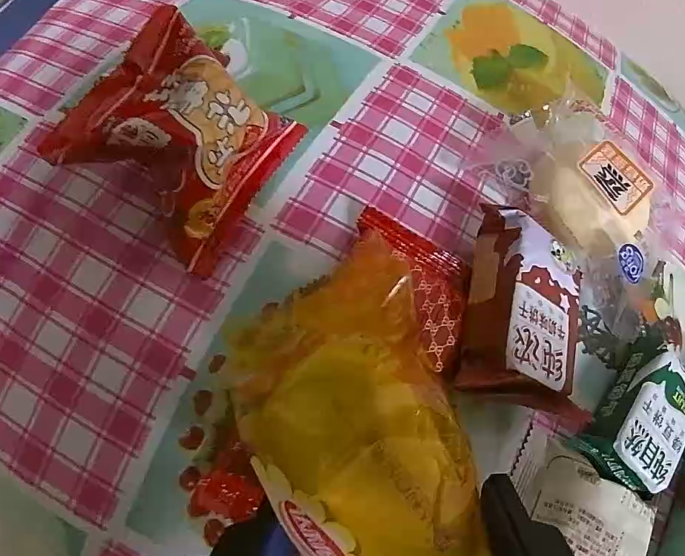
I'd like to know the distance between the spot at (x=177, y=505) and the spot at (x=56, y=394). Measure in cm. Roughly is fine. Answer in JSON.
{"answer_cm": 6}
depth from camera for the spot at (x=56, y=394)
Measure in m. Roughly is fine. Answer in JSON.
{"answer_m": 0.13}
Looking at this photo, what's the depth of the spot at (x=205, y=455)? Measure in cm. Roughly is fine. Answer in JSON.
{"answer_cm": 13}
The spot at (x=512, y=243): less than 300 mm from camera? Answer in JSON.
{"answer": true}
